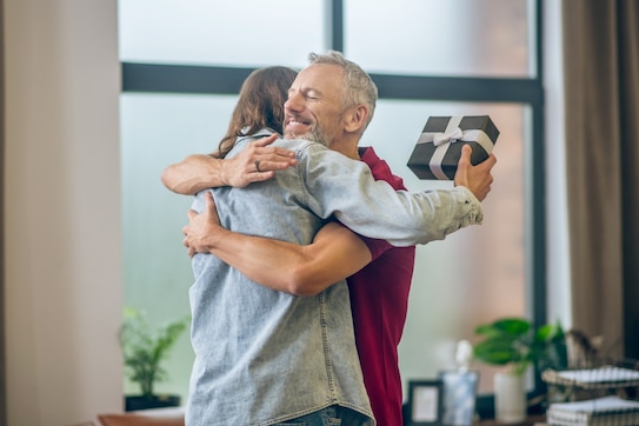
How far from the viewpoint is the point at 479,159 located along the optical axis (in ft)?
5.91

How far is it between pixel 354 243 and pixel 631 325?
3.07 metres

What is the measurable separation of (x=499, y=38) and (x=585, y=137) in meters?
0.58

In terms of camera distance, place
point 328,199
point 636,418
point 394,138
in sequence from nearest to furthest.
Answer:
point 328,199
point 636,418
point 394,138

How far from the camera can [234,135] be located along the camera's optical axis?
6.18 ft

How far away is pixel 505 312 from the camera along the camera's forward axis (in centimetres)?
439

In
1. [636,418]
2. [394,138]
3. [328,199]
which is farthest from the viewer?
[394,138]

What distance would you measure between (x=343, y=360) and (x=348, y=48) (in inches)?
101

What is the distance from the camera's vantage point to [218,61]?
3823 mm

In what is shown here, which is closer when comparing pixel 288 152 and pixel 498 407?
pixel 288 152

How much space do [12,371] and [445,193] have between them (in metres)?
2.21

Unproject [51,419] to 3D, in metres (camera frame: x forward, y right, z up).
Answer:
(3.41, -0.93, -0.72)

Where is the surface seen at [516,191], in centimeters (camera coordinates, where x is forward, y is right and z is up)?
(443, 88, 10)

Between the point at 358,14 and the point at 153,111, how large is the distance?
0.97 m

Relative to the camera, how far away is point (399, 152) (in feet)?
13.4

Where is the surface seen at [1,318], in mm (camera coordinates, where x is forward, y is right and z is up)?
(3276, -1063, -352)

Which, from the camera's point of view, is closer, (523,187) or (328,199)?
(328,199)

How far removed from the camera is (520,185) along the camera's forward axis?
4448mm

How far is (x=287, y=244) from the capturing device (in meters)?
1.66

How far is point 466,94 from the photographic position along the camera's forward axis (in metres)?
4.26

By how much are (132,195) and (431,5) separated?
5.08 feet

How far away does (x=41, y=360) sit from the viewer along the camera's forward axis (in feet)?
11.1
